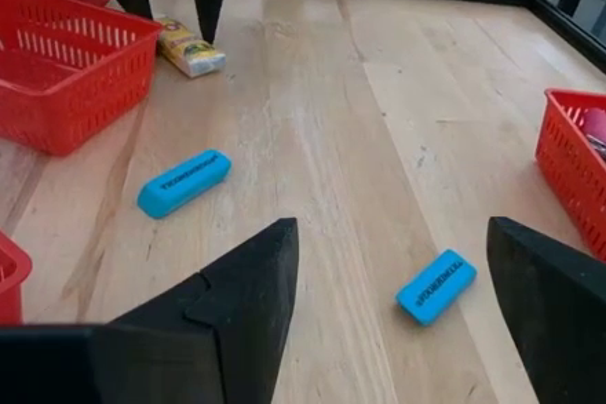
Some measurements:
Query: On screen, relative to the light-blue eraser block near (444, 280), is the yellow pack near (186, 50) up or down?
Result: up
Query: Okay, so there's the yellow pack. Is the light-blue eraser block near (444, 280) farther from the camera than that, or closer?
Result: closer
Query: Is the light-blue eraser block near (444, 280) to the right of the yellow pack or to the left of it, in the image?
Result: right
